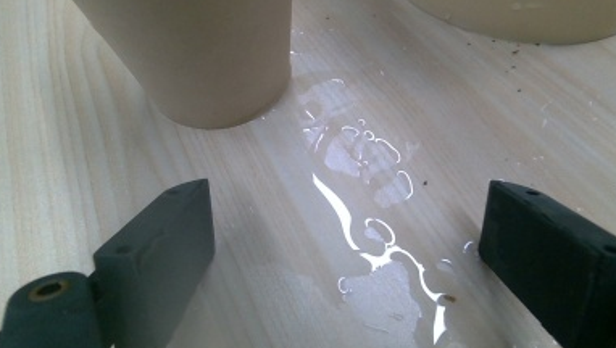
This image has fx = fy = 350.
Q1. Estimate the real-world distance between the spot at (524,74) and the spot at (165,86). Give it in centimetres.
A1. 13.2 cm.

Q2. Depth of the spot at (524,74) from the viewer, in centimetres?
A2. 13.5 cm.

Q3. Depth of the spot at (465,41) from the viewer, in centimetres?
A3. 14.5 cm.

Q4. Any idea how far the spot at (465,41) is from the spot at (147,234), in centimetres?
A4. 14.1 cm.

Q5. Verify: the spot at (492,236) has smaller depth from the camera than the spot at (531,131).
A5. Yep.

